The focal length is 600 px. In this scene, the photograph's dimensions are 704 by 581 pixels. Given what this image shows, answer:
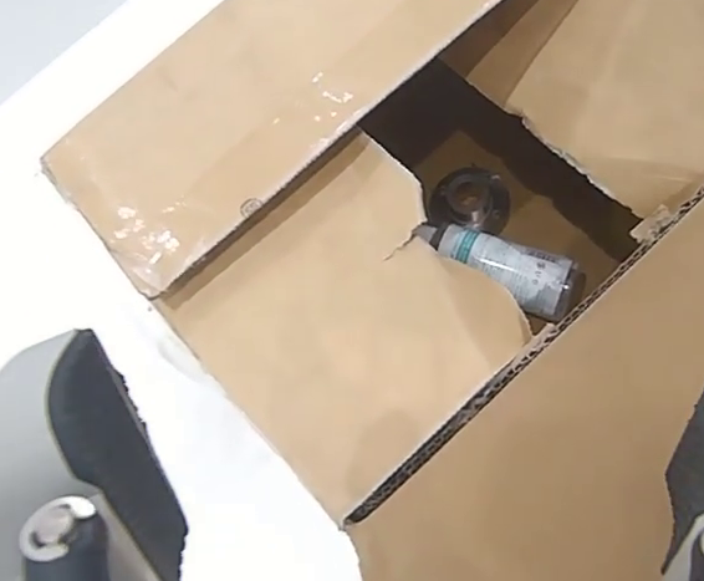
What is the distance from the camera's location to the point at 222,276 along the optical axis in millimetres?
266

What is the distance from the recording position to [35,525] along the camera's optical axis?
0.08m

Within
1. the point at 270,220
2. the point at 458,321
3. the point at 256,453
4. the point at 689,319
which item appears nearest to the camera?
the point at 689,319

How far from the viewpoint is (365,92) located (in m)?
0.27

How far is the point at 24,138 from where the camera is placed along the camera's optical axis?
0.55m

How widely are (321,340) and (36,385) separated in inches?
6.18

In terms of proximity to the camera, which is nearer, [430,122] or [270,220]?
[270,220]

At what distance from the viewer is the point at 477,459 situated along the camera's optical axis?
20.5 cm

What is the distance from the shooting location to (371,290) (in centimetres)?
24.9

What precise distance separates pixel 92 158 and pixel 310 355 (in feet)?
0.49

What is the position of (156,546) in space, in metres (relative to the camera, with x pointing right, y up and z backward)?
(-0.033, -0.043, -0.099)

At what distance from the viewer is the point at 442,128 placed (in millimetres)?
460

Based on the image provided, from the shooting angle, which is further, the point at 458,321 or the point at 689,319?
the point at 458,321

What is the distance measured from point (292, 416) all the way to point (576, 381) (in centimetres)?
11.0

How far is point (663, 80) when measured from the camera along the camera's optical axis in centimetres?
27.4

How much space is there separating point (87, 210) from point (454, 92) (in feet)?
0.96

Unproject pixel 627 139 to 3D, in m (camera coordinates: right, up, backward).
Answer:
(0.132, 0.073, -0.280)

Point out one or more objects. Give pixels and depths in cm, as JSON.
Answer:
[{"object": "teal label", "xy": [509, 260], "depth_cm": 36.5}]
